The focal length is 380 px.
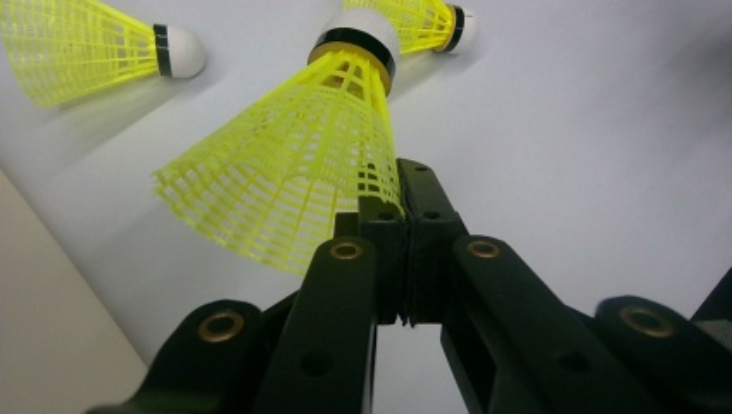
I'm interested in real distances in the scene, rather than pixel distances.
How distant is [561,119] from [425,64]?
0.10 metres

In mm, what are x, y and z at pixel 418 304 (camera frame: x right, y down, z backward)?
(12, 23, -88)

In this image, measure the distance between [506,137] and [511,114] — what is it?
0.02m

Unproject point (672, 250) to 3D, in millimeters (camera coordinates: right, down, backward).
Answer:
(190, 27, -230)

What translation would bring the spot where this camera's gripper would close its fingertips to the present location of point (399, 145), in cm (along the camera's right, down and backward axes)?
(1.5, -3.2, -11.8)

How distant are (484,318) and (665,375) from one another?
25mm

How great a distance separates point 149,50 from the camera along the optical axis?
0.19m

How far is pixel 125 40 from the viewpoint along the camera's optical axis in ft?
0.61

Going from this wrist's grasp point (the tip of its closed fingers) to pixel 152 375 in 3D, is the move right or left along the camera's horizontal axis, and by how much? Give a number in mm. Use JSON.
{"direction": "left", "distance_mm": 35}

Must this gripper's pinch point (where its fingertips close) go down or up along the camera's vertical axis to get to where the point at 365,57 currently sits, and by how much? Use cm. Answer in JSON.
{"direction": "up", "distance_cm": 4.3}

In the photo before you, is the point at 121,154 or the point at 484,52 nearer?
the point at 121,154

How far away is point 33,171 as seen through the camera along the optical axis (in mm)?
199

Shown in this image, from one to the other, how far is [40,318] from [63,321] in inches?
0.42

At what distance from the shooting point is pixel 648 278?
225 mm

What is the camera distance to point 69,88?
18.2cm

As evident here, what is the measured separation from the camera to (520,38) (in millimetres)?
252

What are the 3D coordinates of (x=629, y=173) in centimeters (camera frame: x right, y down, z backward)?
(16.9, -2.2, -23.9)

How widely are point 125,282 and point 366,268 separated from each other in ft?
0.57

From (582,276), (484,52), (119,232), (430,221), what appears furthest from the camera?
(484,52)

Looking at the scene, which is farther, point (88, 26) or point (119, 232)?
point (119, 232)

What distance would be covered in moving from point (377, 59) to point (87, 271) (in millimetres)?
183

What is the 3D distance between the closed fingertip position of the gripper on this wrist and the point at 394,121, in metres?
0.13

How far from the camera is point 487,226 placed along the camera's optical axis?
221mm

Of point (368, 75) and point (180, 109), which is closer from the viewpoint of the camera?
point (368, 75)

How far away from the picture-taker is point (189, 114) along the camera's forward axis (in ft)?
0.71

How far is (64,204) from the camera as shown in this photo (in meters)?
0.20

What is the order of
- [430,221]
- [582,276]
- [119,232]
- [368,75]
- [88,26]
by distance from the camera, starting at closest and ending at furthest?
1. [430,221]
2. [368,75]
3. [88,26]
4. [119,232]
5. [582,276]
